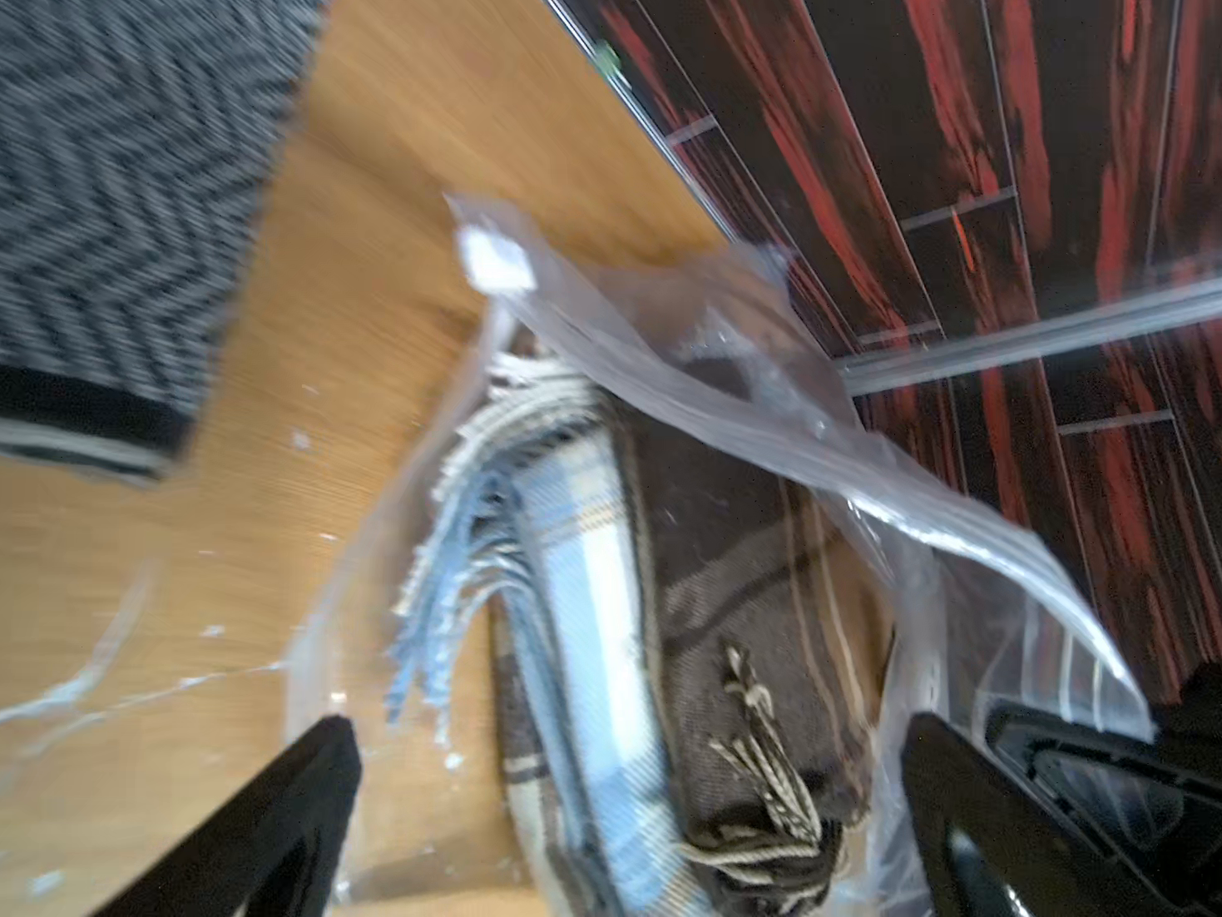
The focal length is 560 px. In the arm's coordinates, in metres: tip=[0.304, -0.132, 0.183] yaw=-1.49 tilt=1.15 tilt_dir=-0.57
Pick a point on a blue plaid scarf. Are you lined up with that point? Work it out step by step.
Blue plaid scarf: at (585, 576)
Spot straight below the gripper: (209, 684)
Offset right in the picture ≈ 0.112 m
Offset up in the picture ≈ 0.038 m
Picture right, in the arm's axes = (cos(yaw), sin(yaw)) = (cos(-1.49), sin(-1.49)) = (0.081, -0.997)
Picture up, in the arm's axes = (-sin(yaw), cos(yaw)) = (0.997, 0.081)
Move = offset right × picture right + offset up × picture up = 0.112 × (0.081, -0.997) + 0.038 × (0.997, 0.081) = (0.047, -0.109) m
Target = tip + move = (0.304, -0.132) + (0.047, -0.109) = (0.351, -0.241) m
Length of the move = √(0.047² + (-0.109)²) = 0.119 m
Lined up (within 0.02 m)? 0.119 ≥ 0.02, so no
